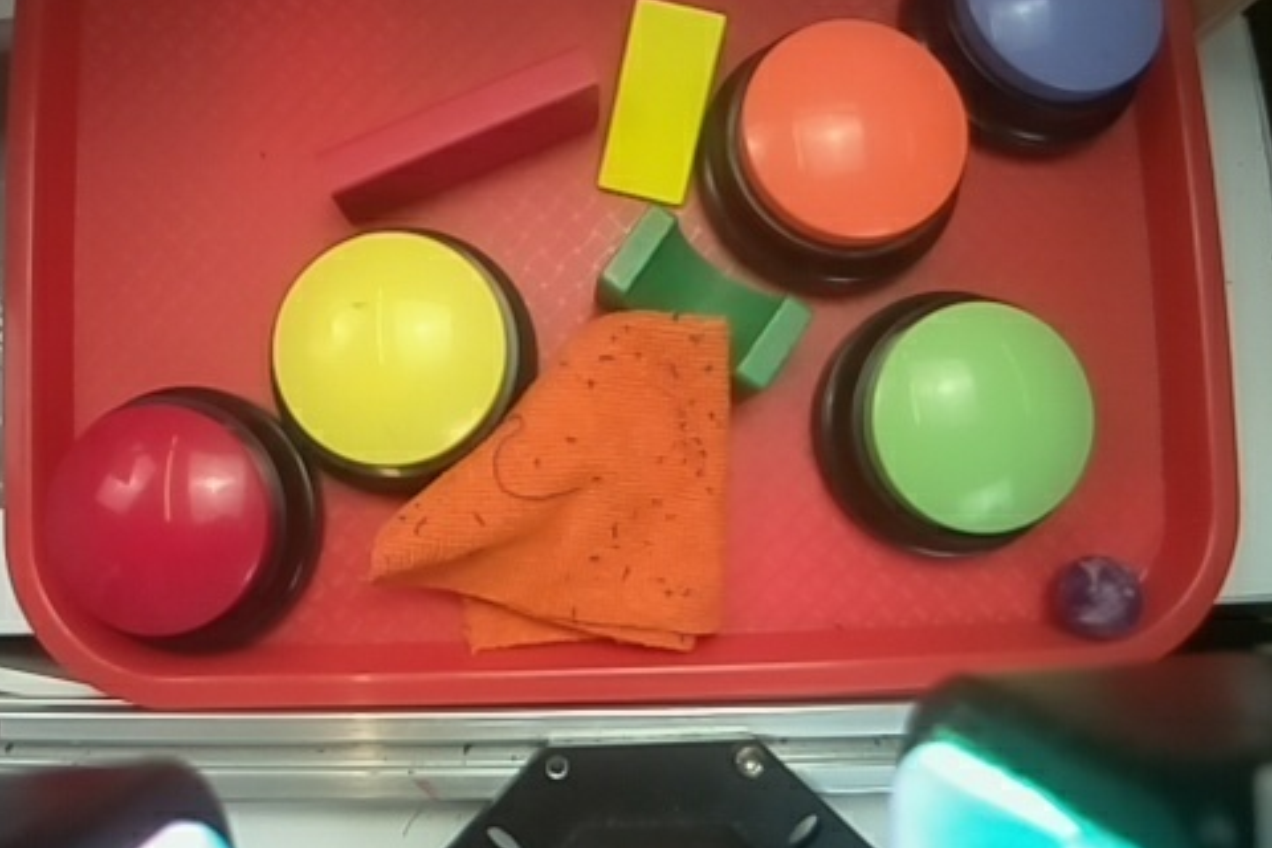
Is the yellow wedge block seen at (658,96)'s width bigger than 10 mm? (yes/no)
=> yes
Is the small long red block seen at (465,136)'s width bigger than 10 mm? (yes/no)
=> yes
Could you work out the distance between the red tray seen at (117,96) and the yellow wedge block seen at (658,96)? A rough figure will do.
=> ~185 mm
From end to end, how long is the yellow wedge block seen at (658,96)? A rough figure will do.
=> ~60 mm
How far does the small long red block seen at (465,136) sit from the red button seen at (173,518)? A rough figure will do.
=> ~144 mm
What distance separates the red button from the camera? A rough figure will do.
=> ~255 mm
